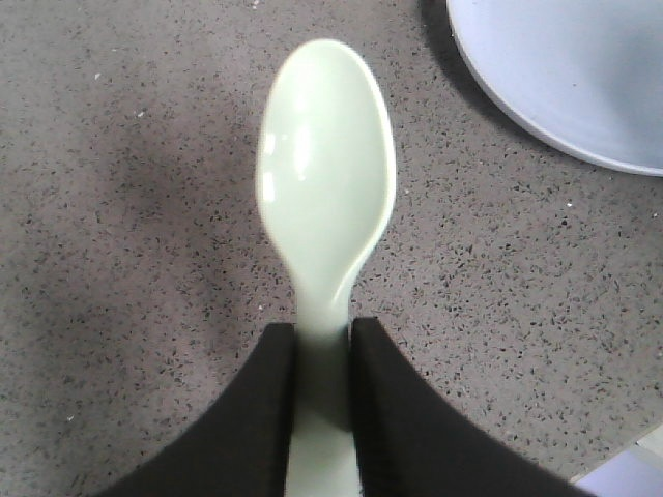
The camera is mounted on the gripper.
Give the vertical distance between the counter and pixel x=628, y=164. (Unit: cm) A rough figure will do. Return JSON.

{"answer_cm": 3}

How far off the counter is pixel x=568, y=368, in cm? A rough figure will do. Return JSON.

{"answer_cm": 0}

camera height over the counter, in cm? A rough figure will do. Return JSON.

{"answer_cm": 27}

